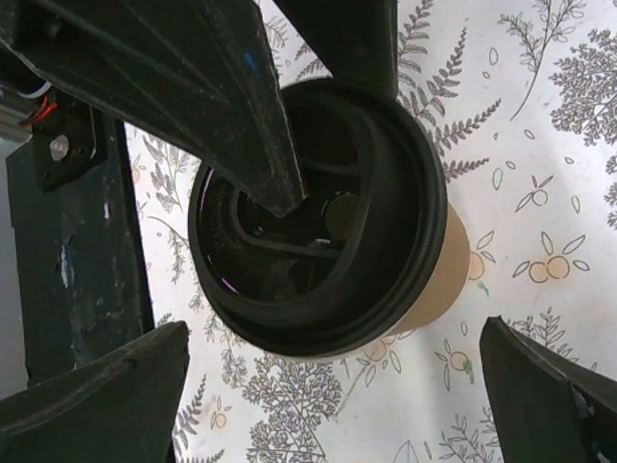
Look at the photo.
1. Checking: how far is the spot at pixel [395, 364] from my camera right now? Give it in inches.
Approx. 9.5 in
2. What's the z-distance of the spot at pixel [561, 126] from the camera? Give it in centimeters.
Approx. 22.5 cm
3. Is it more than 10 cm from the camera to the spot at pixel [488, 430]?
Yes
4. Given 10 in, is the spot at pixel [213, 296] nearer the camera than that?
Yes
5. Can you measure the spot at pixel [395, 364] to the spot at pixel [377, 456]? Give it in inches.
Approx. 1.7 in
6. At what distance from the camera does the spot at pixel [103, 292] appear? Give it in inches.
Approx. 14.3 in
